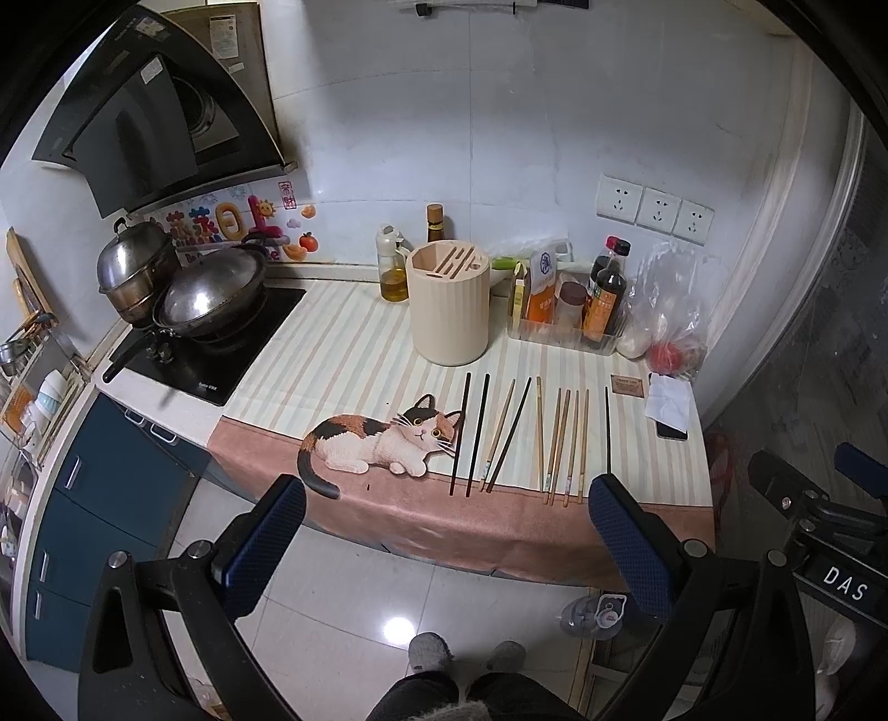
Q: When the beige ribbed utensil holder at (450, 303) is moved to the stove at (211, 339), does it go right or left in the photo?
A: left
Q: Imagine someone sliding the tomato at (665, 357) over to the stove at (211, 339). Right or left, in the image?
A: left
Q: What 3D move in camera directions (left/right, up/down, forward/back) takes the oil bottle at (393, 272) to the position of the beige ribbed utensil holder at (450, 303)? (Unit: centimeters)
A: right: 12.9, down: 11.9, back: 20.2
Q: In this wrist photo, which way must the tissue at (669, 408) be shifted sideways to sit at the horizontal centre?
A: left
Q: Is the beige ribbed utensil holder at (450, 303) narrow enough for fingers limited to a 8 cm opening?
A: no
